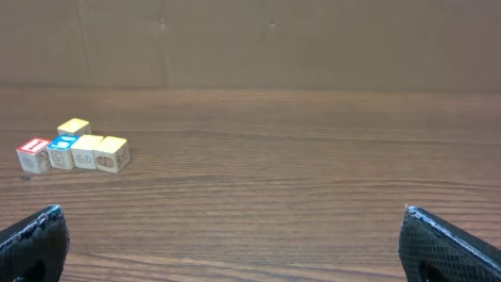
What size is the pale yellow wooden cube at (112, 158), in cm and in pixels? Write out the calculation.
True size ≈ 4.3 cm
Edges: (112, 136), (112, 171)
Apparent size = 171 − 136 = 35 px
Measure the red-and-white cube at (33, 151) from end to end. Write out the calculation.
True size ≈ 4.0 cm
Edges: (32, 171), (34, 138)
Apparent size = √((34 − 32)² + (171 − 138)²) = 33 px
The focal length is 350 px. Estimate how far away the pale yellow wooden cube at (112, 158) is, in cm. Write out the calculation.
Distance = focal length × true size ÷ apparent size = 350 × 4.3 ÷ 35 = 43.0 cm
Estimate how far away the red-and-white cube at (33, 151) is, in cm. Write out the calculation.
Distance = focal length × true size ÷ apparent size = 350 × 4.0 ÷ 33 = 42.4 cm
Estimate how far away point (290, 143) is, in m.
0.470
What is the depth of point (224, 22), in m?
0.590
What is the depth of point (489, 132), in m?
0.479
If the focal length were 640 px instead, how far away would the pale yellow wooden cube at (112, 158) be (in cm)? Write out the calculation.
Distance = focal length × true size ÷ apparent size = 640 × 4.3 ÷ 35 = 78.6 cm
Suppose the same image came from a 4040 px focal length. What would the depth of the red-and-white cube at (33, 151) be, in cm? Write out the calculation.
Distance = focal length × true size ÷ apparent size = 4040 × 4.0 ÷ 33 = 489.7 cm
